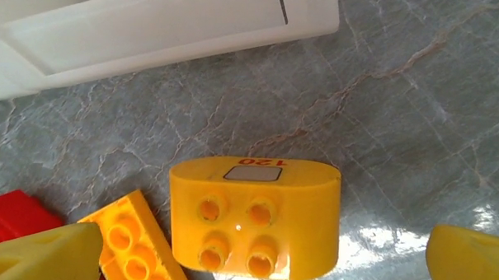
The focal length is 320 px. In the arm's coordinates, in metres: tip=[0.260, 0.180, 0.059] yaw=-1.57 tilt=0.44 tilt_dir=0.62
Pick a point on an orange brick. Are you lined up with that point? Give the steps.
Orange brick: at (255, 219)
Spot straight below the gripper: (271, 230)
Error right in the picture ≈ -0.005 m
Error up in the picture ≈ 0.003 m
Picture right, in the arm's axes = (cos(yaw), sin(yaw)) = (cos(-1.57), sin(-1.57)) = (0.001, -1.000)
Picture up, in the arm's axes = (-sin(yaw), cos(yaw)) = (1.000, 0.001)
Move = error right × picture right + error up × picture up = -0.005 × (0.001, -1.000) + 0.003 × (1.000, 0.001) = (0.003, 0.005) m
Target = tip + move = (0.260, 0.180) + (0.003, 0.005) = (0.263, 0.185) m
Length of the move = √(0.003² + 0.005²) = 0.006 m
Lined up (within 0.02 m)? 0.006 < 0.02, so yes
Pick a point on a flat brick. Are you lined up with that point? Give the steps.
Flat brick: at (142, 261)
Spot straight below the gripper: (271, 230)
Error right in the picture ≈ -0.064 m
Error up in the picture ≈ -0.033 m
Picture right, in the arm's axes = (cos(yaw), sin(yaw)) = (cos(-1.57), sin(-1.57)) = (0.001, -1.000)
Picture up, in the arm's axes = (-sin(yaw), cos(yaw)) = (1.000, 0.001)
Move = error right × picture right + error up × picture up = -0.064 × (0.001, -1.000) + (-0.033) × (1.000, 0.001) = (-0.033, 0.064) m
Target = tip + move = (0.260, 0.180) + (-0.033, 0.064) = (0.227, 0.244) m
Length of the move = √((-0.033)² + 0.064²) = 0.072 m
Lined up (within 0.02 m)? 0.072 ≥ 0.02, so no
